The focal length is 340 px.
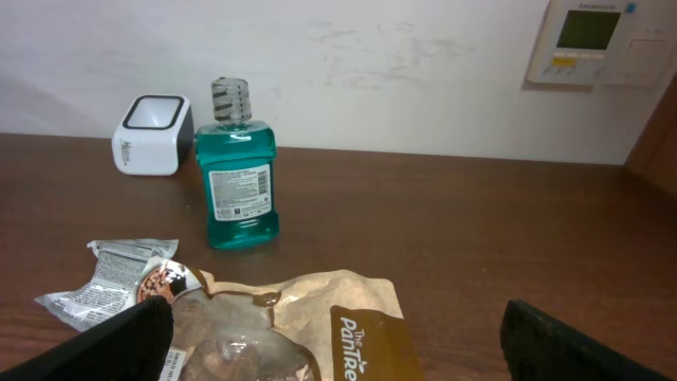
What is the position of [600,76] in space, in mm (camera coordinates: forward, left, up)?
(578, -450, 192)

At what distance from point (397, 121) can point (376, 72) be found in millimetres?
95

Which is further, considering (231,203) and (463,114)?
(463,114)

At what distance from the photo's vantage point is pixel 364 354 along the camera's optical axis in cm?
23.8

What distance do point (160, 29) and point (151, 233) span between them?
342 mm

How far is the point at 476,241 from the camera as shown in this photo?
413mm

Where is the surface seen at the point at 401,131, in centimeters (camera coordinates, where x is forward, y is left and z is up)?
(62.6, -12.0, 10.5)

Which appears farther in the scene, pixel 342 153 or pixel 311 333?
pixel 342 153

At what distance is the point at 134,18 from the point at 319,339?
55.7cm

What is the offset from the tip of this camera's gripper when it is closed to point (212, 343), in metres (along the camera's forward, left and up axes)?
(0.144, 0.086, -0.073)

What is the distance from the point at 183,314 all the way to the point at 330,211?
234mm

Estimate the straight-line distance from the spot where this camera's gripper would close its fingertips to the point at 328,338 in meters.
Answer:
0.162

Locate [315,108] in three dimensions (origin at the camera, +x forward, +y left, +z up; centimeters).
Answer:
(60.3, 3.5, 14.2)

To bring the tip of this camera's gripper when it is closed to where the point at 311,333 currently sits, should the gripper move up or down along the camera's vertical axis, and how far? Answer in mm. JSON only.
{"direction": "down", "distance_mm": 69}

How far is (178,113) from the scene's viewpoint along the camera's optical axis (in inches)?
20.46

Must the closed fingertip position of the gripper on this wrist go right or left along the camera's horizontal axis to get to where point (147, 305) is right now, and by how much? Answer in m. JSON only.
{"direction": "left", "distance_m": 0.046}

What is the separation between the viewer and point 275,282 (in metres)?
0.336

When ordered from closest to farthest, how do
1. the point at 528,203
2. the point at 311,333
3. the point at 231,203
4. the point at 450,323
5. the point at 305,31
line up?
the point at 311,333 < the point at 450,323 < the point at 231,203 < the point at 528,203 < the point at 305,31

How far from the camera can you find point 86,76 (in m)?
0.571

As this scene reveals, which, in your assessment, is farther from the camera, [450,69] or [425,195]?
[450,69]

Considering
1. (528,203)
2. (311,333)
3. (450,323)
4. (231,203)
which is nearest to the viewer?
(311,333)

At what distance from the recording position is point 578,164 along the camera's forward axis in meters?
0.649

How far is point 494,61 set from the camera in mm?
567

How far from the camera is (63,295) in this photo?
10.19 inches

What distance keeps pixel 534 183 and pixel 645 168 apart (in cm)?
24.7

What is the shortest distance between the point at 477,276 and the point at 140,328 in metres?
0.345

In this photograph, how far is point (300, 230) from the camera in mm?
411
